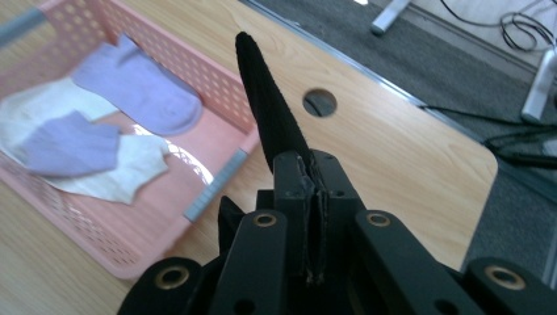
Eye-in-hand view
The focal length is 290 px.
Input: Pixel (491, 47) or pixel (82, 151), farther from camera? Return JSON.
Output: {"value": "pixel (491, 47)"}
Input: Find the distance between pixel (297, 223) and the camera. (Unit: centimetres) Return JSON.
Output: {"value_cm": 8.0}
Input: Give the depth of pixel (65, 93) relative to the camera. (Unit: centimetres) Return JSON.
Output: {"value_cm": 36.3}
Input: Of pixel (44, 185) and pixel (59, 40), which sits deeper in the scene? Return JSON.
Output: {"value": "pixel (59, 40)"}
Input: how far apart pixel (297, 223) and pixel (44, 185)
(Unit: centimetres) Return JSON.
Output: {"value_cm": 32.9}
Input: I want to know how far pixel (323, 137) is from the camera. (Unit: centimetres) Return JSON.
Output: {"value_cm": 37.8}
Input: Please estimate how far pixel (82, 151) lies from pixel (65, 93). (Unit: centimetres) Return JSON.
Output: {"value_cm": 9.6}
